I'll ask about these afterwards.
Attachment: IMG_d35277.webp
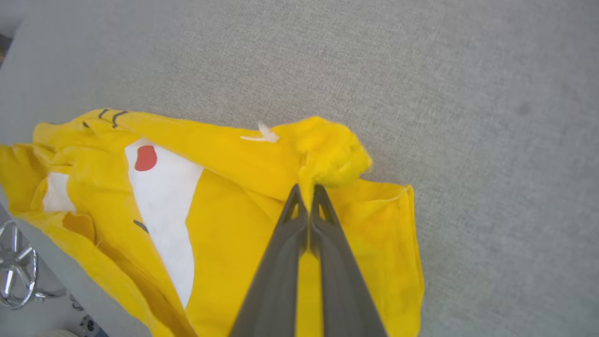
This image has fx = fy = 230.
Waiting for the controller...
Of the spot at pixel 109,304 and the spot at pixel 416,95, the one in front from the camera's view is the spot at pixel 416,95.
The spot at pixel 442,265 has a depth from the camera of 13.3 cm.
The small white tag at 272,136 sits 14.3 cm from the camera.
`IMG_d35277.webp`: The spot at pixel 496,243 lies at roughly 12.7 cm from the camera.
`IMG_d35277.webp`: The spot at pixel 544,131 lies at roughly 13.1 cm from the camera.
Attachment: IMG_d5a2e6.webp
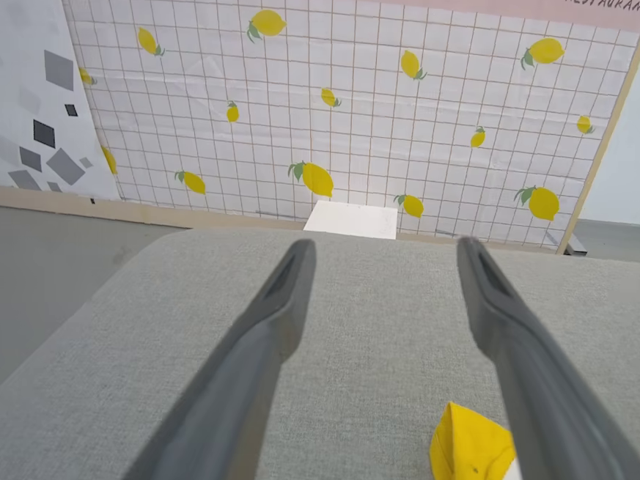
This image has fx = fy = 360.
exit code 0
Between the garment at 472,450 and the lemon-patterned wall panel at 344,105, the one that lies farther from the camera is the lemon-patterned wall panel.
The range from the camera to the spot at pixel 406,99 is 77.6 cm.
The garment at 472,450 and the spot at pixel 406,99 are 73.8 cm apart.
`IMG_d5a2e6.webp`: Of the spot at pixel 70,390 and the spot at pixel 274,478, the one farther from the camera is the spot at pixel 70,390.
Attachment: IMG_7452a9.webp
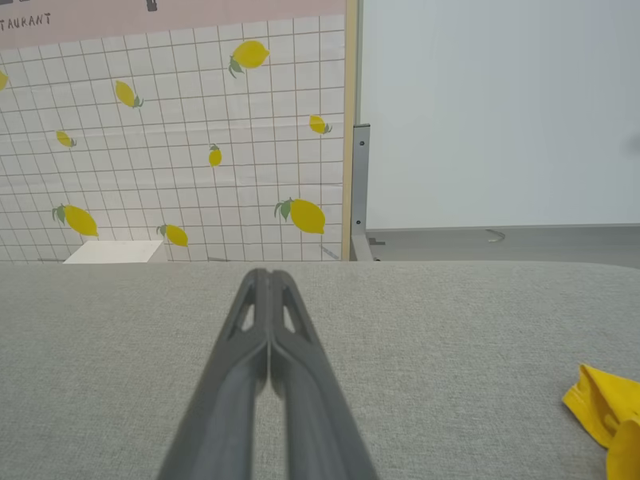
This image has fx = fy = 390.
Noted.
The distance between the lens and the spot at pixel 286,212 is 93.6 cm.
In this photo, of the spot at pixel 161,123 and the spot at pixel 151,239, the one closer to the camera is the spot at pixel 161,123.
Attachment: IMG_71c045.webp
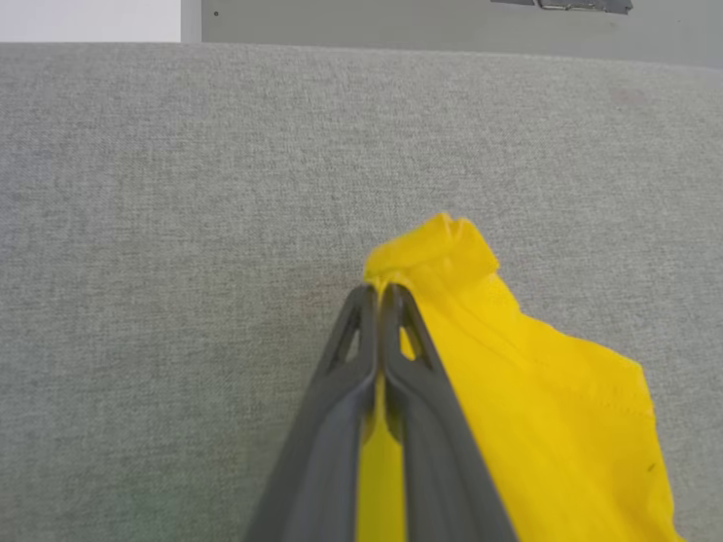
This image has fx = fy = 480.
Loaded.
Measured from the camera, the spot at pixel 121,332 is 13.0 cm away.
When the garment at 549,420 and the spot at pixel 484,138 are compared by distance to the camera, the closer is the garment at 549,420.
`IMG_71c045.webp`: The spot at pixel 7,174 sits 13.8 cm from the camera.
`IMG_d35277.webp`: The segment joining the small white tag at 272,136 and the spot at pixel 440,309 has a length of 14.0 cm.
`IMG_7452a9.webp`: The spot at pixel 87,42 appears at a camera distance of 75.2 cm.
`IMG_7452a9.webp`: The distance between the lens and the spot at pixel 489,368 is 29.8 cm.
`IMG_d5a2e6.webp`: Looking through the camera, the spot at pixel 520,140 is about 76.9 cm away.
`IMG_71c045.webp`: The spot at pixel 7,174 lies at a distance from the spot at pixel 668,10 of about 94.5 cm.
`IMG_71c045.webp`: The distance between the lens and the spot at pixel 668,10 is 74.6 cm.
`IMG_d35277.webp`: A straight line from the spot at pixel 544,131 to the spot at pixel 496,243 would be 7.2 cm long.
